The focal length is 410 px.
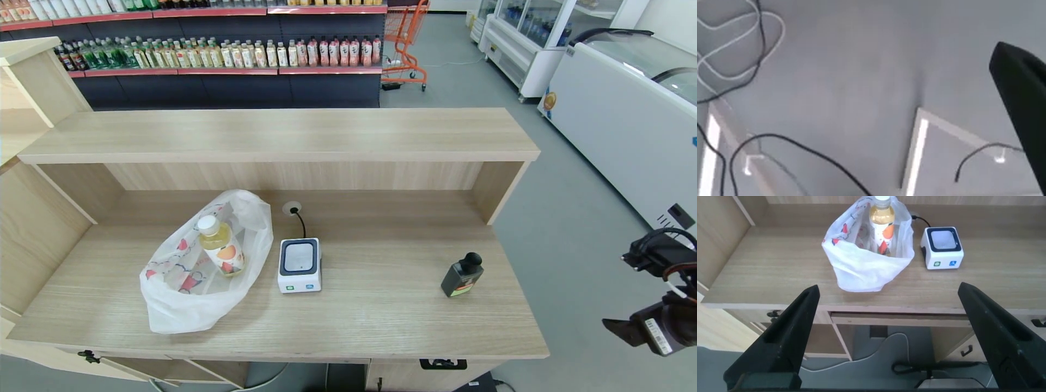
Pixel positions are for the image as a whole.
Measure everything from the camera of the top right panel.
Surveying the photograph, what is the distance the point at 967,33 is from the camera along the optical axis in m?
1.523

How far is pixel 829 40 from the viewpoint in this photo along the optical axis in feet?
4.033

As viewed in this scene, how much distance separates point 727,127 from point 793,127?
333 mm

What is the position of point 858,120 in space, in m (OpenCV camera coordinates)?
(-0.045, 0.073, 1.384)

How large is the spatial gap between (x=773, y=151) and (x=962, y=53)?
0.750m

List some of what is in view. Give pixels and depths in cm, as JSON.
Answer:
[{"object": "grey floor", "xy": [900, 5], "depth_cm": 132.6}]

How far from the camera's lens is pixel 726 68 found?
1.078 meters

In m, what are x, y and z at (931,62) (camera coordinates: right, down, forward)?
(0.201, -0.123, 1.476)

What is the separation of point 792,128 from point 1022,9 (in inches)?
38.05

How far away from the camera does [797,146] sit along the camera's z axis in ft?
4.228

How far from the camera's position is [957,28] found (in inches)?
58.46

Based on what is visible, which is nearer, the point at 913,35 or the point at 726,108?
the point at 726,108

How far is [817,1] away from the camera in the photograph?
1167mm

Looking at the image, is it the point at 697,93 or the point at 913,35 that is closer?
the point at 697,93

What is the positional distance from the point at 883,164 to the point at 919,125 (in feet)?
0.614

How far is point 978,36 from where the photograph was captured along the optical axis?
155.2 centimetres

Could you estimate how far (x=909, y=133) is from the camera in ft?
5.010

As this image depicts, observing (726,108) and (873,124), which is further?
(873,124)
